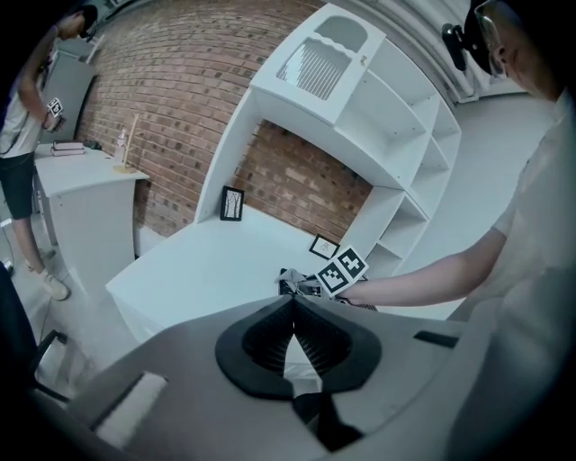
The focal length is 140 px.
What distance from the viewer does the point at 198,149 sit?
61.1cm

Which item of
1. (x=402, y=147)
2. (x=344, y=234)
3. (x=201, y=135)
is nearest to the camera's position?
(x=402, y=147)

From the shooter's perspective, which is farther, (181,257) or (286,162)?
(286,162)

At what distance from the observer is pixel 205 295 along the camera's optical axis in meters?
0.242

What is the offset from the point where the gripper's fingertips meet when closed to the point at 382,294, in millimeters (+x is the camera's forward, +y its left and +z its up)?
(117, -175, -78)

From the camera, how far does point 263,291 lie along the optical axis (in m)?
0.339

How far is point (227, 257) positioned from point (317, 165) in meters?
0.643

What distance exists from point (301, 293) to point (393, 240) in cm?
71.2

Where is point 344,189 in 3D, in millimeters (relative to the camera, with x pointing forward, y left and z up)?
(767, -322, 237)

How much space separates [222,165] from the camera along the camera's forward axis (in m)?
0.448

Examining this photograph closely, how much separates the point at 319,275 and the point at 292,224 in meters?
0.551

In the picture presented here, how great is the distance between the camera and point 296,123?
1.527 feet

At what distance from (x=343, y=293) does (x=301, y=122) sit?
57.8cm

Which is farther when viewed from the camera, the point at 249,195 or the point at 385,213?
the point at 249,195

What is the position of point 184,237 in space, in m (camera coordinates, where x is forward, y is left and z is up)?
(0.357, 0.323, -0.025)

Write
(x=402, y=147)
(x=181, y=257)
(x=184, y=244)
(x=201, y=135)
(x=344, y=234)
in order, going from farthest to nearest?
(x=344, y=234), (x=201, y=135), (x=402, y=147), (x=184, y=244), (x=181, y=257)

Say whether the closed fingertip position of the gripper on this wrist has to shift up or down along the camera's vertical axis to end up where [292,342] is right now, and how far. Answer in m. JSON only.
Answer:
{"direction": "down", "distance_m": 0.193}

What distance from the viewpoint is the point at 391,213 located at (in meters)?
0.514

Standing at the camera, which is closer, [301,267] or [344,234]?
[301,267]

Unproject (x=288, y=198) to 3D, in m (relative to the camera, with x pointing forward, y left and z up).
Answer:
(0.760, 0.011, 0.174)

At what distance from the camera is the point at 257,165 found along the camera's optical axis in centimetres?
68.0

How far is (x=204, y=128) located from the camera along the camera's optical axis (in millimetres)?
575

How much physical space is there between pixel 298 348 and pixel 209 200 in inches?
21.70

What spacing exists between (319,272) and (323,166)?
0.631 metres

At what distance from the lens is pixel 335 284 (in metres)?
0.259

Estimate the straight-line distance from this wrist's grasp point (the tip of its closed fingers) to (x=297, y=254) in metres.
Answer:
0.548

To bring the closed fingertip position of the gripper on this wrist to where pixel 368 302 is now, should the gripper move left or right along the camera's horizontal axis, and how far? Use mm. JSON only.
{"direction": "right", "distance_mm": 159}
